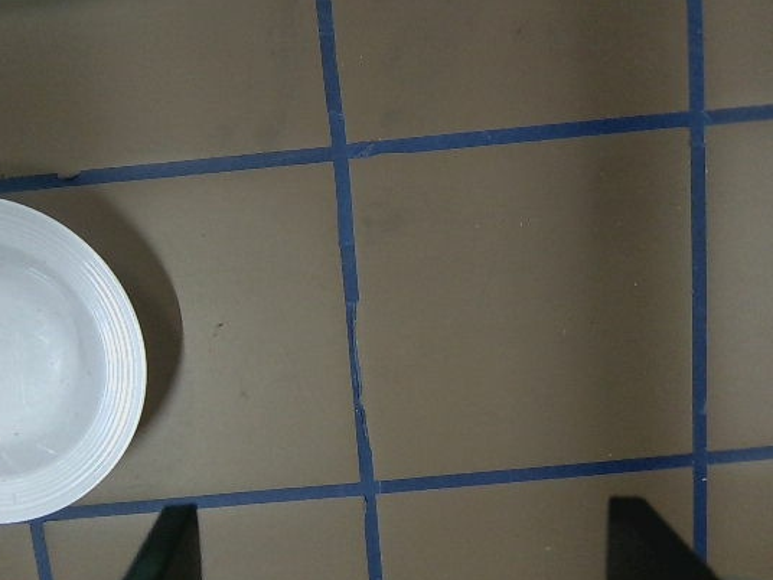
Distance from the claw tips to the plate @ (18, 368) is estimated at 392 mm.
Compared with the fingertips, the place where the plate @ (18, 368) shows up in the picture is higher.
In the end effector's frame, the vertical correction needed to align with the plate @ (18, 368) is 36 mm down.
